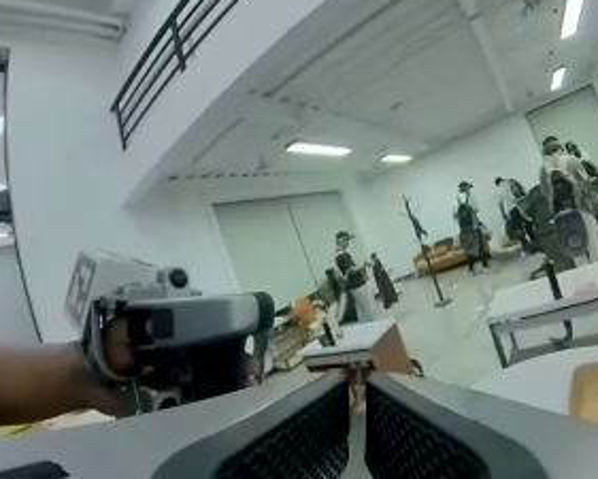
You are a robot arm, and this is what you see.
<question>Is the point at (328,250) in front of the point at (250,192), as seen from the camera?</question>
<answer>nope</answer>
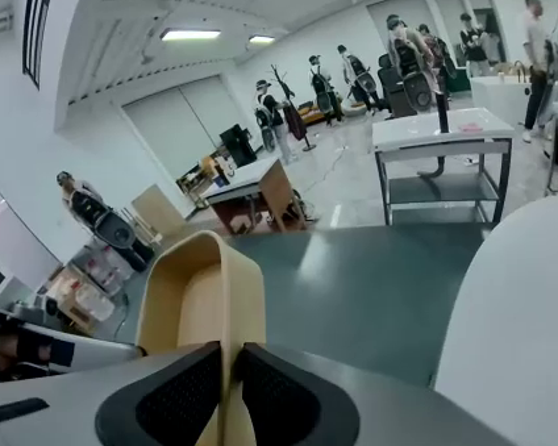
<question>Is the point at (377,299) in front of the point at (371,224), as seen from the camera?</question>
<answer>yep</answer>
